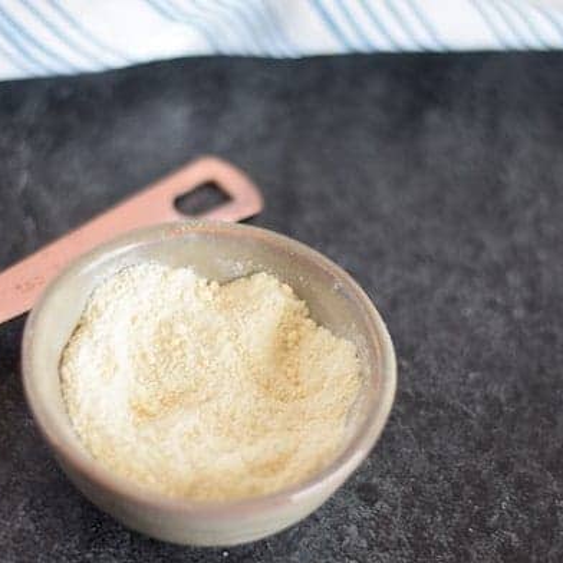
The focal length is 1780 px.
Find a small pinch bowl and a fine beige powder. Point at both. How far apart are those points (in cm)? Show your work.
Small pinch bowl: at (220, 266), depth ≈ 41.8 cm
Fine beige powder: at (207, 384), depth ≈ 40.2 cm
Offset in the image plane ≈ 2.7 cm
Depth offset = 41.8 − 40.2 = 1.6 cm
Straight-line distance = √(offset in the image plane² + depth offset²) = √(2.7² + 1.6²) = 3.1 cm
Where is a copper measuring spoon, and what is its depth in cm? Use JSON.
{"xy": [22, 286], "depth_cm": 43.1}
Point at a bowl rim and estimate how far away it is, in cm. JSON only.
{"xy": [208, 506], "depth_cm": 36.4}
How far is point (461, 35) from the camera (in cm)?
50.6
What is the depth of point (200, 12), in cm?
49.6
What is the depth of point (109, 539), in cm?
40.3
